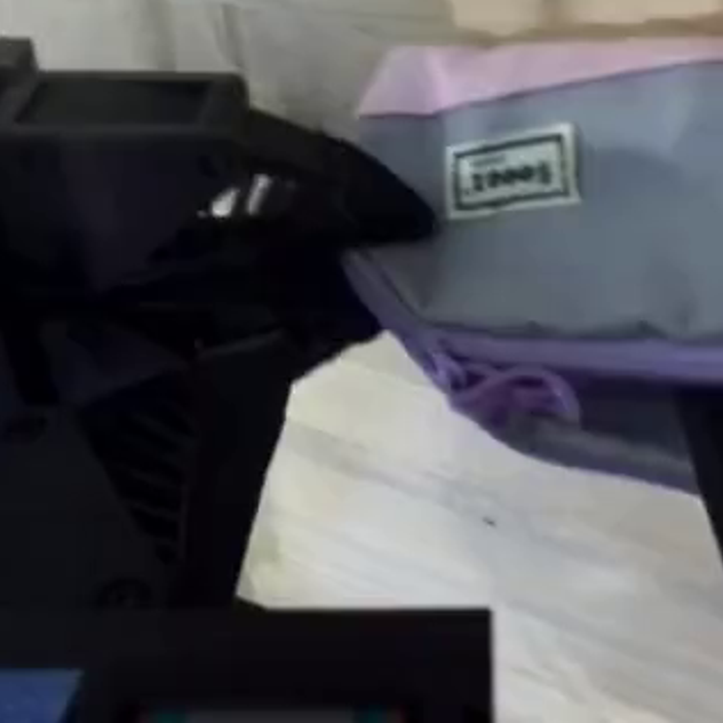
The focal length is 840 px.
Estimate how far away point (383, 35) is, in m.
0.274
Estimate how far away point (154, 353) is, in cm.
20.5
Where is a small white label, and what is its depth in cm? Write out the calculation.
Position in the image: (511, 172)
Endpoints: (505, 136), (515, 209)
Size in the image = sqrt((515 - 505)^2 + (209 - 136)^2) = 74 px
True size: about 2.0 cm
Distance = focal length * true size / size in the image = 840 * 2.0 / 74 = 22.7 cm
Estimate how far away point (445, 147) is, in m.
0.231
